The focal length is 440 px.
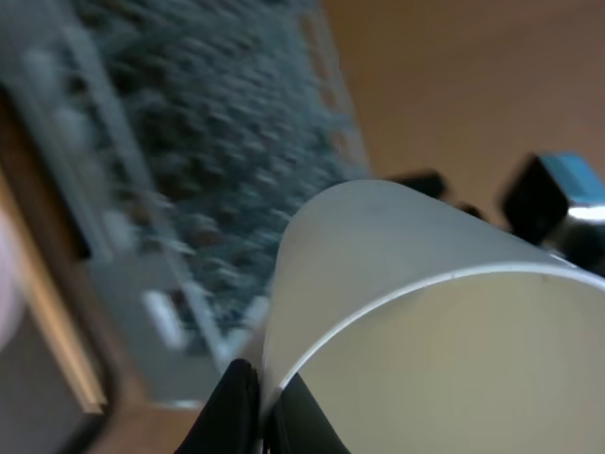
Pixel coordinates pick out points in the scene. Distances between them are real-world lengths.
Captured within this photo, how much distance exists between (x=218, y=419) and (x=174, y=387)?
0.337 meters

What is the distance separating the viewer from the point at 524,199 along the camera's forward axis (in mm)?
237

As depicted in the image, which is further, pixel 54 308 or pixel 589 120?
pixel 589 120

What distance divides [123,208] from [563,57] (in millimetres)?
727

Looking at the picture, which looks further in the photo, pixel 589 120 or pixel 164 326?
pixel 589 120

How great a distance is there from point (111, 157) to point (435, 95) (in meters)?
0.665

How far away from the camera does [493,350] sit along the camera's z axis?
0.116m

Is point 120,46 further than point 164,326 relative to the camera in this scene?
Yes

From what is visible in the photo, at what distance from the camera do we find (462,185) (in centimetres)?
86.6

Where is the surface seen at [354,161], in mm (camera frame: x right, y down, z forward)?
(85, -111, 761)

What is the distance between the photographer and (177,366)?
0.357m

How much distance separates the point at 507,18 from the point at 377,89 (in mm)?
229

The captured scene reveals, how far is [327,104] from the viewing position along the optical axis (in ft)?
2.373

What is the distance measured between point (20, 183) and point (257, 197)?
1.027 ft

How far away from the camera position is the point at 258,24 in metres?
0.651

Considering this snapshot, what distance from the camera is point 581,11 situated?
0.697 m

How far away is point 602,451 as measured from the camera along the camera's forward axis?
0.312 ft

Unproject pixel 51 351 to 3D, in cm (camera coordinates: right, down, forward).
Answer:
(-19.1, 9.5, 31.4)

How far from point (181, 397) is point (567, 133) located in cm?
73.7

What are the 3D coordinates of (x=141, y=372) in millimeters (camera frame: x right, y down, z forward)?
(-143, 129, 374)

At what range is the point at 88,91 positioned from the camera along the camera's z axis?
10.92 inches

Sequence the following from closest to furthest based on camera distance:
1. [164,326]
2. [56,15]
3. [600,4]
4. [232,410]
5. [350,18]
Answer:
[232,410] < [56,15] < [164,326] < [600,4] < [350,18]

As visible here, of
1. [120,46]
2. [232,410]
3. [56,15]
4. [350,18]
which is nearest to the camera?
[232,410]
